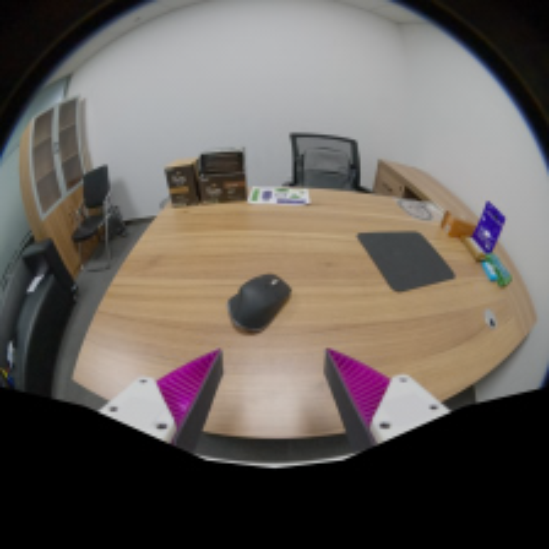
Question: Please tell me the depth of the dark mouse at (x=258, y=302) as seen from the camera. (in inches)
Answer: 12.9 in

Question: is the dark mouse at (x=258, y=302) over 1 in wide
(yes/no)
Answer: yes

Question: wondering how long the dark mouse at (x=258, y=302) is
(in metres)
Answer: 0.107 m

